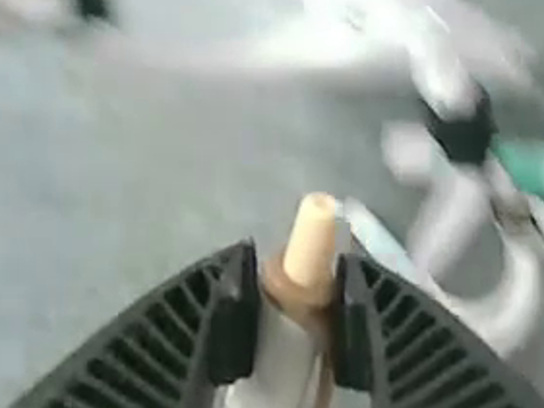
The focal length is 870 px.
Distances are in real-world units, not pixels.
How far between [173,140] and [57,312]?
101mm

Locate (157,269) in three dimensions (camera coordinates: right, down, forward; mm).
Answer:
(-52, 30, 410)

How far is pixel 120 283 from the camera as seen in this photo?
16.27 inches

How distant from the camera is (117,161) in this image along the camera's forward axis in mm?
456

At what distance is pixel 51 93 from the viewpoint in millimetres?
499

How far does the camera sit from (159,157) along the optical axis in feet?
1.470

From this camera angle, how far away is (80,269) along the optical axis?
42.5cm

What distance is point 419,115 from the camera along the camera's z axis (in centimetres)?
40.8

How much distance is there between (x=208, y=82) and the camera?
0.467 metres

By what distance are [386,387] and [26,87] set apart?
1.438ft

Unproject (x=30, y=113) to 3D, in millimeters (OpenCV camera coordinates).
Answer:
(-133, -51, 495)

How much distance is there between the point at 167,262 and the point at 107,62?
146mm

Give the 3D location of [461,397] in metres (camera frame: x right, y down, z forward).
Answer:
(0.022, 0.022, 0.101)

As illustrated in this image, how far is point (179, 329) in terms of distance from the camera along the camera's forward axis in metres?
0.115

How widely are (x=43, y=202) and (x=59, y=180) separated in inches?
0.52

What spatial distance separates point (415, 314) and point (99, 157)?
1.194ft

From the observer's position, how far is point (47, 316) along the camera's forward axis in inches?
16.38
